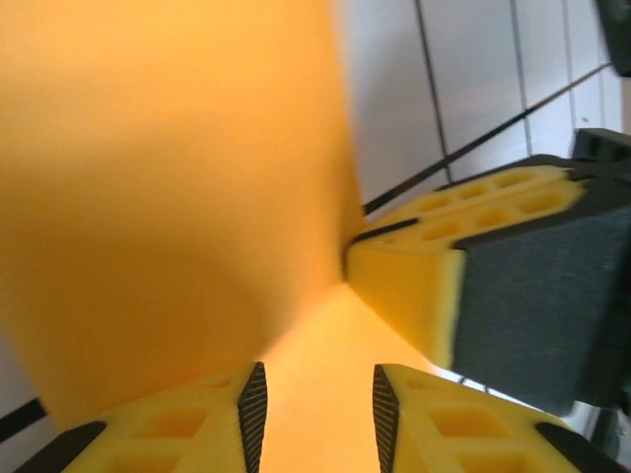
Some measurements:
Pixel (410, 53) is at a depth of 14.5 centimeters.
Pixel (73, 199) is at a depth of 7.2 centimeters.
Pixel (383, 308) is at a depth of 11.3 centimeters.
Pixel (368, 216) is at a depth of 13.2 centimeters.
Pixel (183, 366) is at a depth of 8.9 centimeters.
